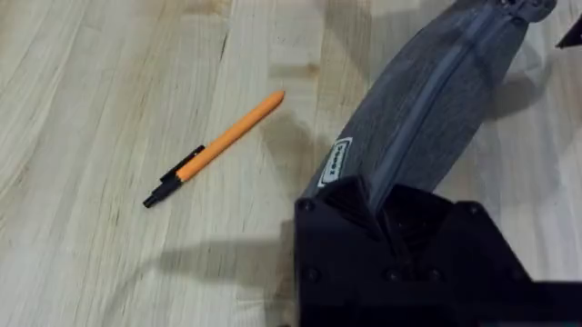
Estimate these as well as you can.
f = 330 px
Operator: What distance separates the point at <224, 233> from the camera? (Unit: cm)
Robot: Somewhere near 25.6 centimeters.
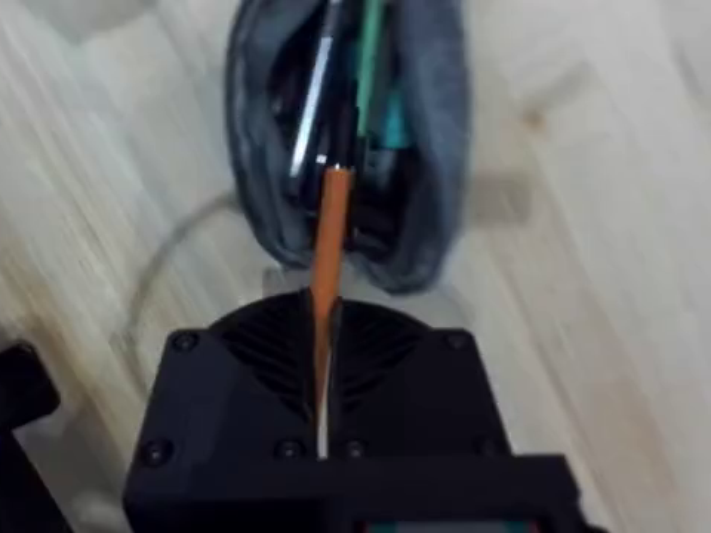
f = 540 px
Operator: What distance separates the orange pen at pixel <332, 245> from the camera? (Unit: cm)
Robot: Somewhere near 19.2 centimeters.
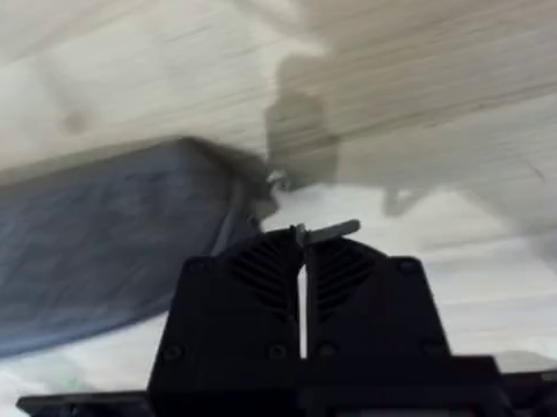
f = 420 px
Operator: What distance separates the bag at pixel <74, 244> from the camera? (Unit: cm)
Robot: Somewhere near 22.9 centimeters.
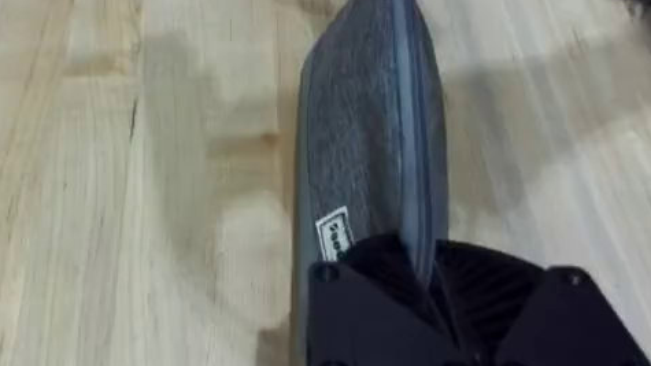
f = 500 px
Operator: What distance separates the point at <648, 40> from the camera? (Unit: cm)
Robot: Somewhere near 42.3 centimeters.
